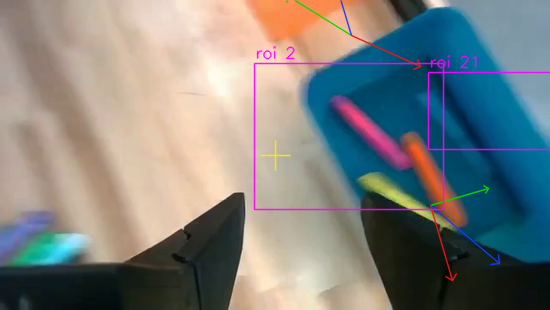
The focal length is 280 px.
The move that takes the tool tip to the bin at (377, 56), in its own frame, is 7 centimetres right, 5 centimetres up and 13 centimetres forward.
